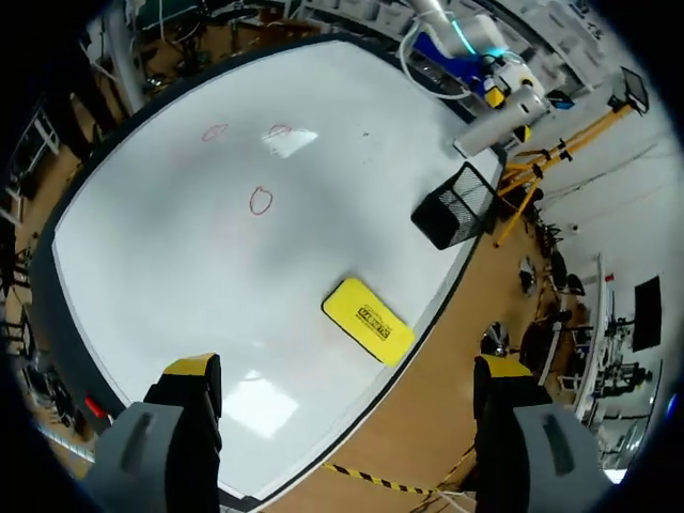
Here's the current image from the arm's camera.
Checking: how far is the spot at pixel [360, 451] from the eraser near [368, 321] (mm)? 1187 mm.
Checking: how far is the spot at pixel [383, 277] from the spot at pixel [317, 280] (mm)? 83 mm.
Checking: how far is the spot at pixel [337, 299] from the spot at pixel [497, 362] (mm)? 176 mm.
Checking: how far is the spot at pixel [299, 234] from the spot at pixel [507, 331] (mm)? 1726 mm.
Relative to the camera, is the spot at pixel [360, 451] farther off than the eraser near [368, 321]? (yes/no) Yes.
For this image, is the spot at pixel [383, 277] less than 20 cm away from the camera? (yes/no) No.
